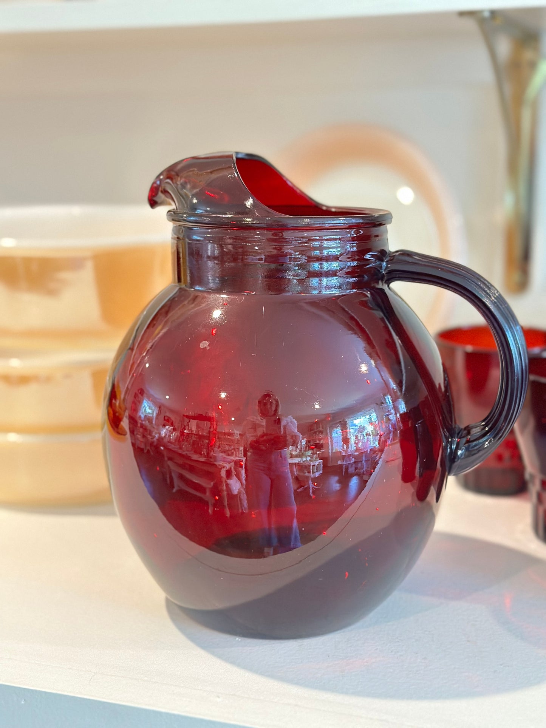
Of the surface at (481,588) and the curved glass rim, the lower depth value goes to the curved glass rim.
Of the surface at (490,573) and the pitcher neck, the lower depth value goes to the pitcher neck.
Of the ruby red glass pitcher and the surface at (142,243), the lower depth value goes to the ruby red glass pitcher.
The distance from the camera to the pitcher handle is 0.540 meters.
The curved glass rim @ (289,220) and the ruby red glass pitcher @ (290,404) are 0.082 meters apart.
